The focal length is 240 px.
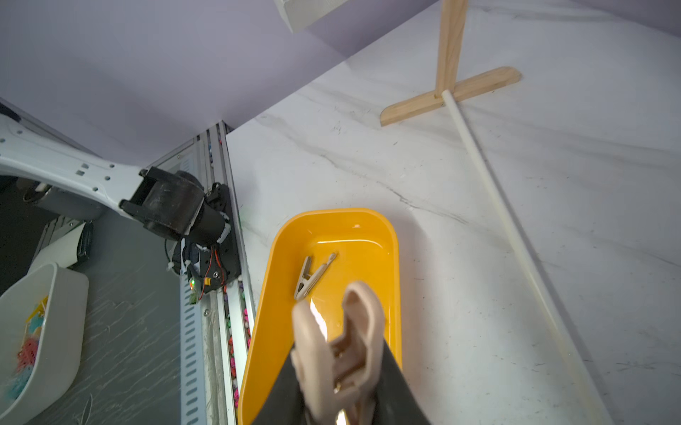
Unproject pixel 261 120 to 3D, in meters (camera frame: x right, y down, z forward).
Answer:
(-0.177, -0.192, 0.565)

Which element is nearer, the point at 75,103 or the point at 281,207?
the point at 281,207

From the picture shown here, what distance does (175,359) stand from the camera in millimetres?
364

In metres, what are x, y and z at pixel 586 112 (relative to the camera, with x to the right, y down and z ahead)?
(0.346, -0.123, 0.330)

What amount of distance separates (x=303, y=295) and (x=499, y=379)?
0.234m

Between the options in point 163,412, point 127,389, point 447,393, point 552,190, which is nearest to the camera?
point 447,393

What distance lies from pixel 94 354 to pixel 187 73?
1.741 feet

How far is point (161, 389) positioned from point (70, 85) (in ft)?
1.812

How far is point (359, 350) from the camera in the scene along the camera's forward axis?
78 millimetres

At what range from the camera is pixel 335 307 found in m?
0.317

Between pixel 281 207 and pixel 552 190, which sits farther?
pixel 281 207

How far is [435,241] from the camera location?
1.045ft

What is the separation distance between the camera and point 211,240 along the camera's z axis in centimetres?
41.2

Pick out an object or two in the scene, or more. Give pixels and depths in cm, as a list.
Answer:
- beige clothespin (343, 339): 8.5 cm
- yellow tray (331, 212): 31.4 cm

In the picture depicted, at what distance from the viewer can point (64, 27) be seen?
40.4 centimetres

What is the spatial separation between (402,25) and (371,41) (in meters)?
0.080

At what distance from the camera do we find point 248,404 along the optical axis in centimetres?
24.8

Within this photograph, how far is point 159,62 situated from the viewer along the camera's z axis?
1.599ft
